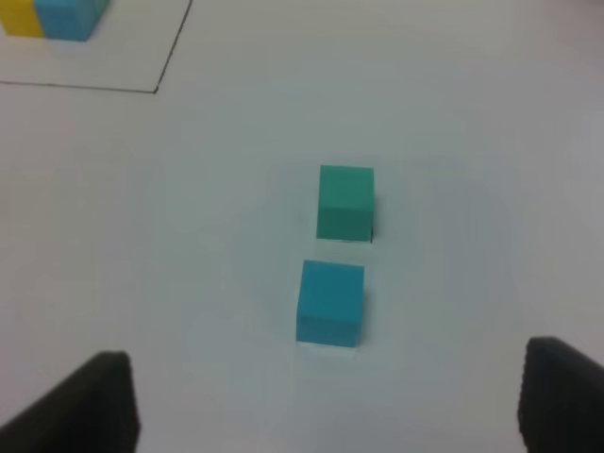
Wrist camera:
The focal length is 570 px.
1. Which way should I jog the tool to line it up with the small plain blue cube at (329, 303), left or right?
Pretty sure it's right.
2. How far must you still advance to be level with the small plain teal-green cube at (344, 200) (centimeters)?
Close to 28.5cm.
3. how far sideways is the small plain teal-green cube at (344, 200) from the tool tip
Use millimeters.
Looks like 35mm to the right.
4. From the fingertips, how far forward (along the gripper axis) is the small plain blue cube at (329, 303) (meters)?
0.213m ahead.
